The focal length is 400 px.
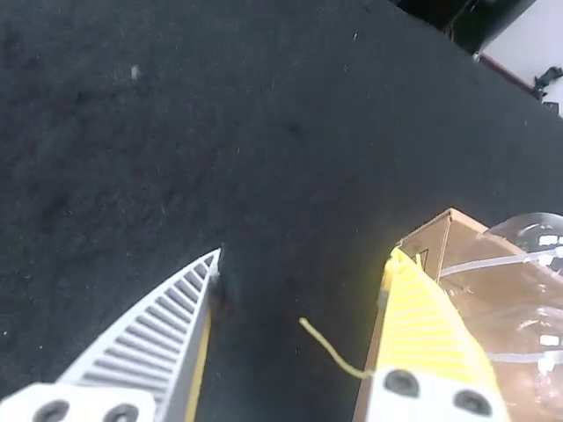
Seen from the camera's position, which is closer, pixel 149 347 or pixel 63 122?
pixel 149 347

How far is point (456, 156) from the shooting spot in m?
0.30

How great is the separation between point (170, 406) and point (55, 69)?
0.713 feet

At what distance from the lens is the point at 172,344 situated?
0.09 m

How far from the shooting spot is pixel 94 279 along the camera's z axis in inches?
7.28

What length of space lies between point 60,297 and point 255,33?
21.7 centimetres

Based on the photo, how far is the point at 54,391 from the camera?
2.81 inches

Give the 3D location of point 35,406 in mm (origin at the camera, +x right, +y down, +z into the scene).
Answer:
(-40, 34, 68)

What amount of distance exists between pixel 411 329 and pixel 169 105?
195mm

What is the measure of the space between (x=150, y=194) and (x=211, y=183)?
3.4cm

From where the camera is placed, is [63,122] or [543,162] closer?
[63,122]

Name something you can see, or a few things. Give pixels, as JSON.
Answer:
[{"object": "clear bottle", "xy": [519, 282]}]

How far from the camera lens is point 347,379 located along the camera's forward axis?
199 mm

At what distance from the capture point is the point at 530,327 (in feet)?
0.49

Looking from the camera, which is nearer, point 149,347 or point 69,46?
point 149,347

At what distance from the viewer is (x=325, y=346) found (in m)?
0.20

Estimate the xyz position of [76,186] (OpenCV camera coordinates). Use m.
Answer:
(-0.098, -0.010, 0.202)

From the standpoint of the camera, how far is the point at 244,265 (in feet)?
0.69
